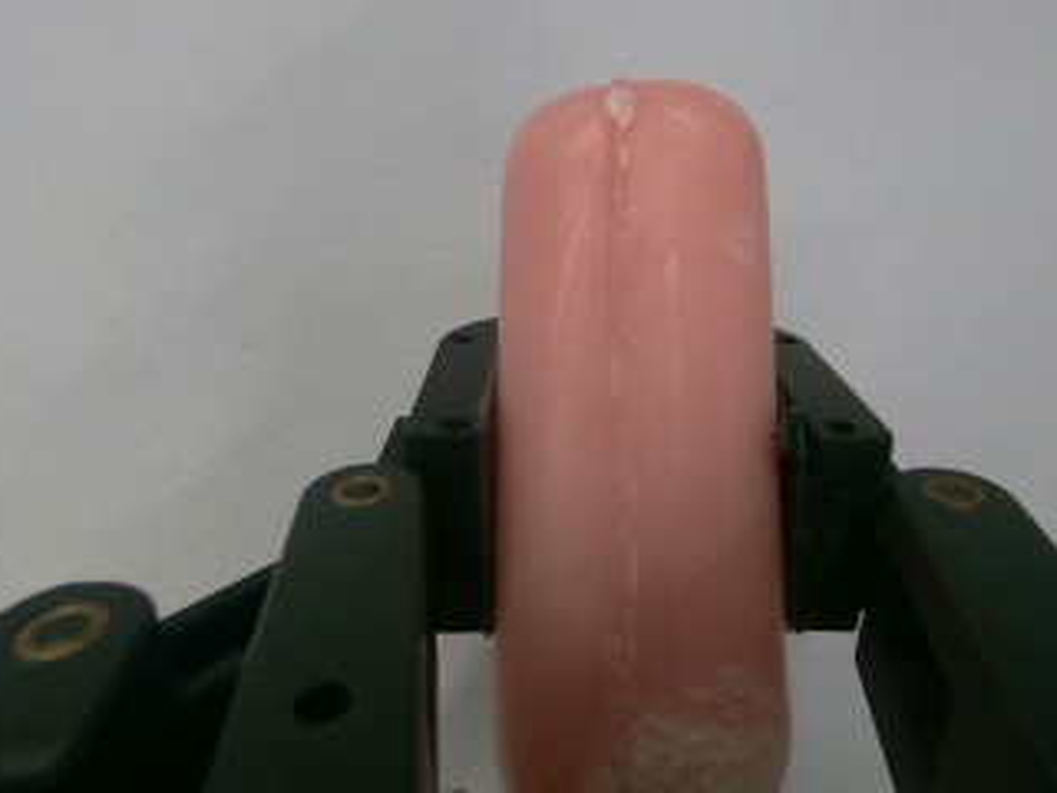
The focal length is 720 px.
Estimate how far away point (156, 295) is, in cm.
14.4
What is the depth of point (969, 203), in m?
0.15
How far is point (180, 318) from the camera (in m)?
0.14
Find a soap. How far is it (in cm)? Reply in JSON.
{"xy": [642, 708], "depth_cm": 7.4}
